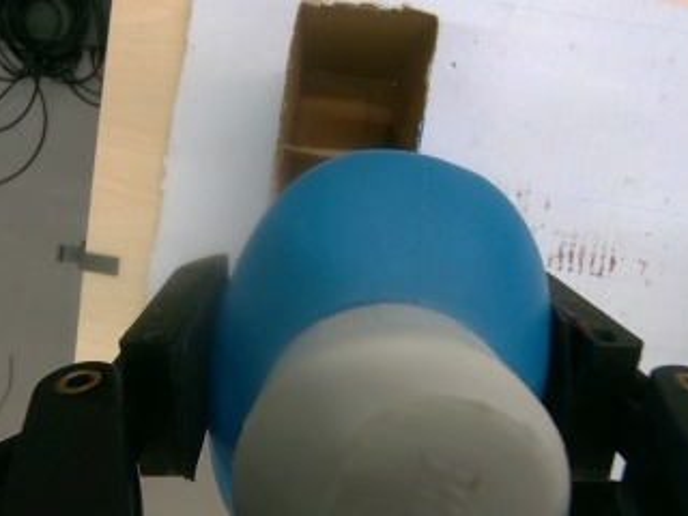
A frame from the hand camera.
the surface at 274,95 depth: 0.48 metres
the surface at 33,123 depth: 1.11 metres
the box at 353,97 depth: 0.48 metres
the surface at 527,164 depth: 0.50 metres
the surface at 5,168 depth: 1.12 metres
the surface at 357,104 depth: 0.48 metres
